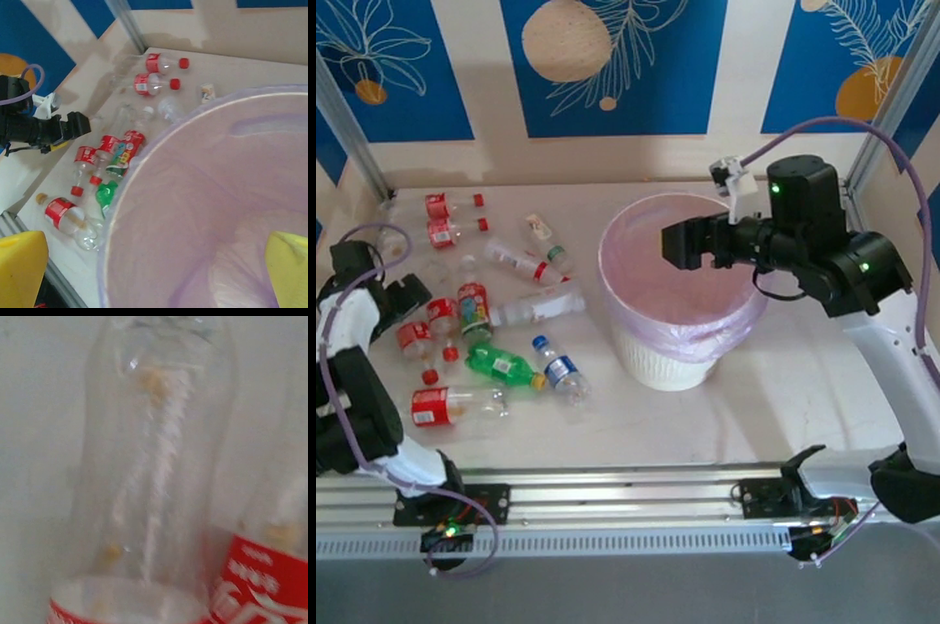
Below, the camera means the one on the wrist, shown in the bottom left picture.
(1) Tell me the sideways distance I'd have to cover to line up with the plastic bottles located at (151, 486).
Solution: Left: 0.006 m
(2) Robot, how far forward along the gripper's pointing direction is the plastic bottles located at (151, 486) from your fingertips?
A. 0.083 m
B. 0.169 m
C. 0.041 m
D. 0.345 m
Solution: A.
